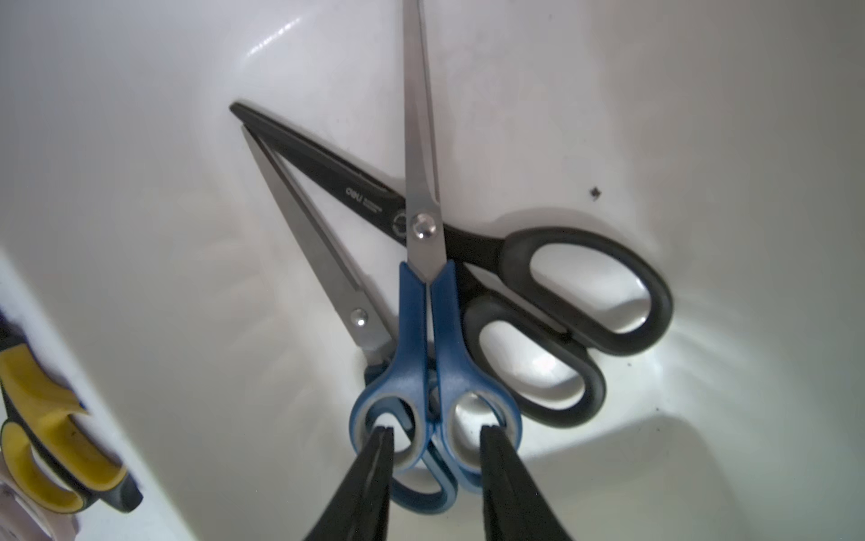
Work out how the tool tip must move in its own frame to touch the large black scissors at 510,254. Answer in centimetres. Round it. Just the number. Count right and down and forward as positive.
(3, -4, 4)
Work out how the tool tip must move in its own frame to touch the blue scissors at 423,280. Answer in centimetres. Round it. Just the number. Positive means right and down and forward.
(0, -4, 3)
